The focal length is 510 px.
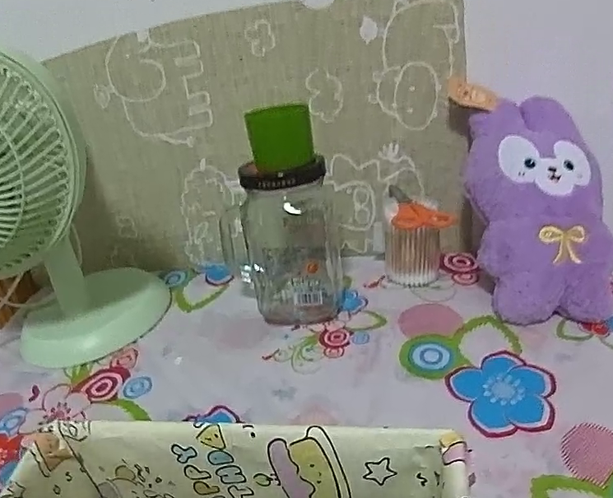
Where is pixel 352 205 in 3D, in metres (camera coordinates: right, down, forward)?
(0.050, -0.049, 0.554)

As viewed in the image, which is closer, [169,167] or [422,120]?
[422,120]

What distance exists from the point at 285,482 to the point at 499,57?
45.5 centimetres

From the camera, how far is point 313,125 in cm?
52.2

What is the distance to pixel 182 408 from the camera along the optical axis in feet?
1.19

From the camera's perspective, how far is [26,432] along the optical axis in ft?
1.16

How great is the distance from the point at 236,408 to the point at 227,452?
0.16m

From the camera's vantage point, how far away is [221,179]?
0.56 meters

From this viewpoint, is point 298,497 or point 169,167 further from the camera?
point 169,167

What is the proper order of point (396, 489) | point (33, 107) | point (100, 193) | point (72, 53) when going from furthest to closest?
1. point (100, 193)
2. point (72, 53)
3. point (33, 107)
4. point (396, 489)

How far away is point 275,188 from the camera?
0.40 m

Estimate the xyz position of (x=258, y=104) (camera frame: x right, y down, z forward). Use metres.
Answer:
(-0.047, -0.153, 0.517)

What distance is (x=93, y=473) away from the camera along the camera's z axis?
0.725ft

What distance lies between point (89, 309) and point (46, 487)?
0.31 metres

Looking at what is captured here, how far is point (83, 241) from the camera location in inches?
23.45

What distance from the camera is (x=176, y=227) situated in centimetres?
58.3

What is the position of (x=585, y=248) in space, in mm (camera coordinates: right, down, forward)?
(241, -14, 395)

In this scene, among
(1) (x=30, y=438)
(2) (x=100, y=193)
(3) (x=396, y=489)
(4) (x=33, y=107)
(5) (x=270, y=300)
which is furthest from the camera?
(2) (x=100, y=193)

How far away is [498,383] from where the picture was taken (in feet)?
1.15

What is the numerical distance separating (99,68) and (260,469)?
474 mm

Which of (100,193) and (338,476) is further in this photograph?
(100,193)

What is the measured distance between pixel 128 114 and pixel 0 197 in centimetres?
22.6

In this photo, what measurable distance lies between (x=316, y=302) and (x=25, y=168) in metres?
0.26
